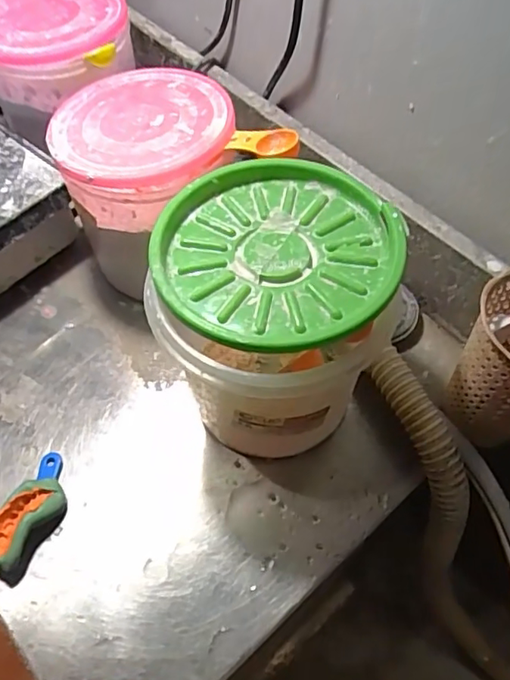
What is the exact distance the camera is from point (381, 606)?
737mm

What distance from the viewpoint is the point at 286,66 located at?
0.58 meters

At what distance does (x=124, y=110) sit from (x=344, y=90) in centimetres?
20.6

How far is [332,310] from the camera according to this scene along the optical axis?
377mm

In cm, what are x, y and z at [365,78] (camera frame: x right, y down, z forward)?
(10.1, -23.9, 53.6)

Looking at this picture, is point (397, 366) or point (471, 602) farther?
point (471, 602)

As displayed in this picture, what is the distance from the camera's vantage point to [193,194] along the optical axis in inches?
17.12

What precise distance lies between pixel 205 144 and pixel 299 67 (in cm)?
17.0

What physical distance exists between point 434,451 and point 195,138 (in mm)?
320

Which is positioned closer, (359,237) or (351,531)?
(359,237)

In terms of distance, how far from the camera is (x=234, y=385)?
36.7 centimetres

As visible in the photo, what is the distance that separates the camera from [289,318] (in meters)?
0.38

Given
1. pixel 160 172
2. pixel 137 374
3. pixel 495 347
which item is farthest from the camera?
pixel 137 374

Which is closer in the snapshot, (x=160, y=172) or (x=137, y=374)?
(x=160, y=172)

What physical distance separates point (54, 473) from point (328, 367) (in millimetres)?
273

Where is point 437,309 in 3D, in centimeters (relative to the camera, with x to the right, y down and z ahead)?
(17.8, -2.9, 56.1)

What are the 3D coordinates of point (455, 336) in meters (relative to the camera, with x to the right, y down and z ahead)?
(0.197, -0.003, 0.564)

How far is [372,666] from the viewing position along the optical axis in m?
0.67

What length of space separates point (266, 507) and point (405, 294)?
0.25 metres

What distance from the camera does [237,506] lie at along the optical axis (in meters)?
0.48

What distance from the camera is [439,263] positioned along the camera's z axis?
52.8 cm

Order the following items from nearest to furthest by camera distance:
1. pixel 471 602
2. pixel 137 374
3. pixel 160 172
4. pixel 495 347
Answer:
1. pixel 495 347
2. pixel 160 172
3. pixel 137 374
4. pixel 471 602

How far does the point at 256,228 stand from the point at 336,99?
0.21m
